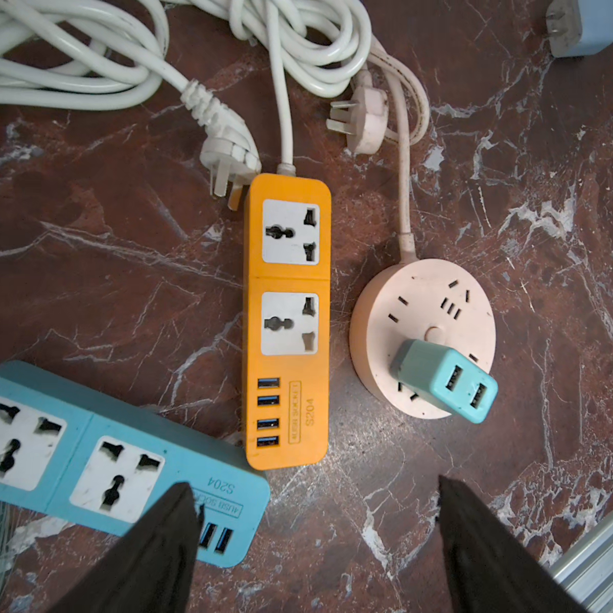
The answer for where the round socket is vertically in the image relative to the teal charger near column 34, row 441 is up.
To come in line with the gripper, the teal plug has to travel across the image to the left.
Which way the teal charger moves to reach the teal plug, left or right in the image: right.
